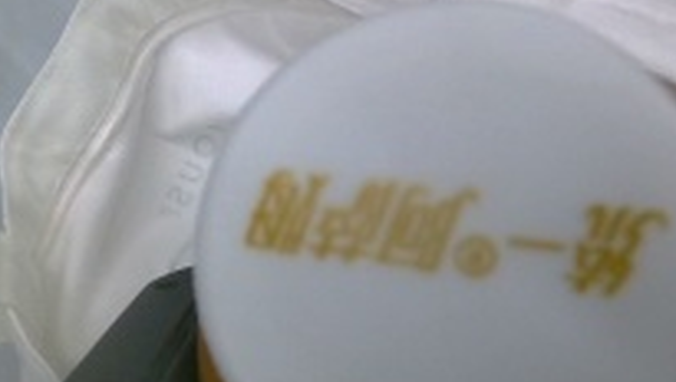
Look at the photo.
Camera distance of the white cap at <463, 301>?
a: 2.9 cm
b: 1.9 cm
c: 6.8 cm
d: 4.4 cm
c
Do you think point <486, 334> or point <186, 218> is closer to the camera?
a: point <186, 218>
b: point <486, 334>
b
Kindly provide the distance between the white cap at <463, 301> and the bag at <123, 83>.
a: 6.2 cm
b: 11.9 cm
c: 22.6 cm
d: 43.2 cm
c
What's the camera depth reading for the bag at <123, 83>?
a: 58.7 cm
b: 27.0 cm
b
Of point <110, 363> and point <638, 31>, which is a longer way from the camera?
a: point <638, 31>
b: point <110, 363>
a
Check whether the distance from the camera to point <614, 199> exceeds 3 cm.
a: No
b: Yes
b
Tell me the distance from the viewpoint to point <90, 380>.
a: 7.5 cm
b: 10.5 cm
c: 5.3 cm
a
